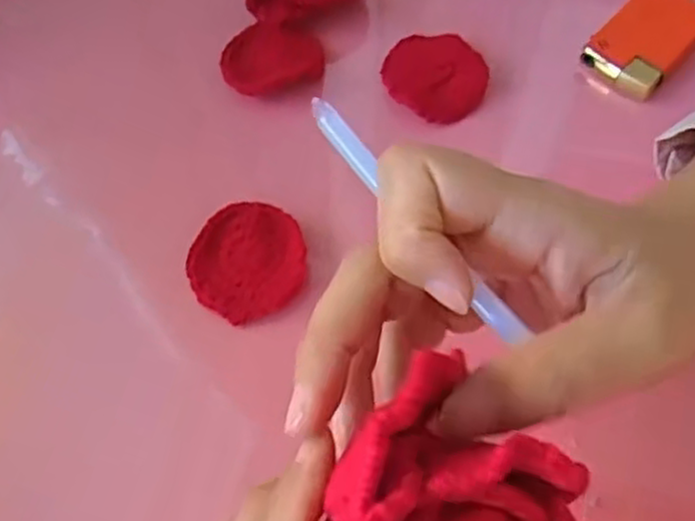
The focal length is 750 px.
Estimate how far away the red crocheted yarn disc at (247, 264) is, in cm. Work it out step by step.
Endpoints: (244, 201), (244, 326)
True span ≈ 5.3 cm
Span in pixels = 326 - 201 = 125 px
Distance = focal length · true span / span in pixels = 750 · 5.3 / 125 = 31.8 cm
